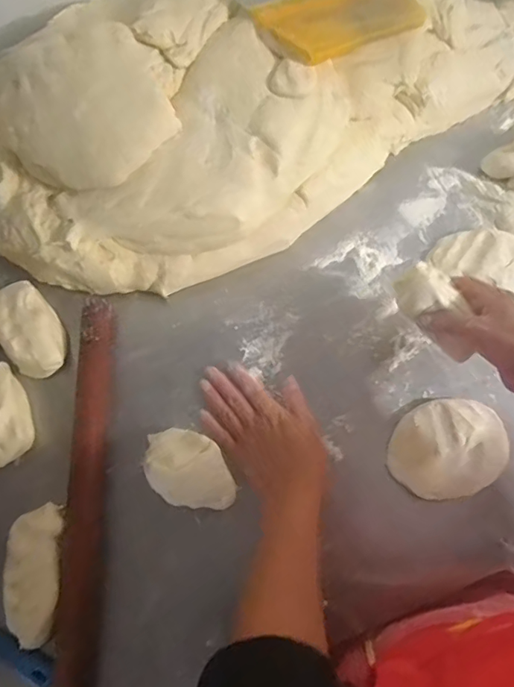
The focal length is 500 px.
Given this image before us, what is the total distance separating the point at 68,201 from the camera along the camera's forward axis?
1.712 ft

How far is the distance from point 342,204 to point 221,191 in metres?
0.164

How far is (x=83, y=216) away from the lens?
0.513 metres

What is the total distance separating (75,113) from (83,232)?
11.6 cm

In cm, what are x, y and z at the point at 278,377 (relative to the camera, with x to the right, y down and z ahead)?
(2.4, 3.7, 53.9)

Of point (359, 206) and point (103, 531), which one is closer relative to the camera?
point (103, 531)

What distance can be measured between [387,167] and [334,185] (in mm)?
95

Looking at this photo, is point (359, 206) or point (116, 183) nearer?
point (116, 183)

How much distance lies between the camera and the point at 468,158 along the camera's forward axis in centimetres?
60.5

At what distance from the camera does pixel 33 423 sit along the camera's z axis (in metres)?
0.529

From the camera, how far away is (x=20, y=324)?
517 millimetres

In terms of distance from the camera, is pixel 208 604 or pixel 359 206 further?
pixel 359 206

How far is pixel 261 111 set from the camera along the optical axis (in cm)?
50.1

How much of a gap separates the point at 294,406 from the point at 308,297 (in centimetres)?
13.3

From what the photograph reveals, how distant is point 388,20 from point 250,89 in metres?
0.166

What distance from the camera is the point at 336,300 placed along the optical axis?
562 millimetres

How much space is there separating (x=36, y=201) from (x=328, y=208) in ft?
1.057

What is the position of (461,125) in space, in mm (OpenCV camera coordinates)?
(254, -270, 612)

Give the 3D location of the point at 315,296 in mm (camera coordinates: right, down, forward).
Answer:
(66, -53, 563)

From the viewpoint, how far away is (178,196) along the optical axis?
50.4cm

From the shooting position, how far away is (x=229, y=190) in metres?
0.500
